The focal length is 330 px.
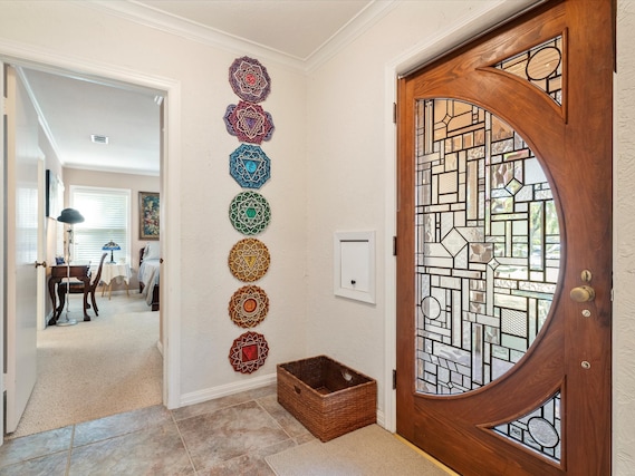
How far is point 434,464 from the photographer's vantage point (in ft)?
5.28

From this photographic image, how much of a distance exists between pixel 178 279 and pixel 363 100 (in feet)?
5.39

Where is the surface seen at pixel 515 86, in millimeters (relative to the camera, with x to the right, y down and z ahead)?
(797, -614, 1379)

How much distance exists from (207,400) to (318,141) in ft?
6.59

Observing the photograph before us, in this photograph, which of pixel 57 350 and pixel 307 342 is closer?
pixel 307 342

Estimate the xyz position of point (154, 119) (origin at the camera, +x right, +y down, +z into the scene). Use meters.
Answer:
(-1.97, -1.42, 3.90)

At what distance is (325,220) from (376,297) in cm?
73

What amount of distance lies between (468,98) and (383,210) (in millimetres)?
688

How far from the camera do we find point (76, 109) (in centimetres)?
352

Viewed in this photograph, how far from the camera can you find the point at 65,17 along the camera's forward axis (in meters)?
1.78

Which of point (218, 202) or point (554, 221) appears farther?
point (218, 202)

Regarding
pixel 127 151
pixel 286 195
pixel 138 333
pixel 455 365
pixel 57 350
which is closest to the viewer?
pixel 455 365

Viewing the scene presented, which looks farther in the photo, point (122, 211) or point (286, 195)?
point (122, 211)

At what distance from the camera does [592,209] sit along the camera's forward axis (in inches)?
46.0

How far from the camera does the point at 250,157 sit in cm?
237

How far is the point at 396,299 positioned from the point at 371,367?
0.48 meters

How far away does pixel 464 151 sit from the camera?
1.58 meters

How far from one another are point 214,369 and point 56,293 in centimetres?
382

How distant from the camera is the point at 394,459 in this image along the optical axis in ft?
5.36

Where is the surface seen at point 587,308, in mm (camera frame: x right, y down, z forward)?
(914, 239, 1169)

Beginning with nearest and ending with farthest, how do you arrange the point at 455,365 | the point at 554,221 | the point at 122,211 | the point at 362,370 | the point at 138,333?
the point at 554,221 < the point at 455,365 < the point at 362,370 < the point at 138,333 < the point at 122,211

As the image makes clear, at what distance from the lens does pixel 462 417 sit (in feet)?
5.11

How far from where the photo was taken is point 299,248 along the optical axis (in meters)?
2.63
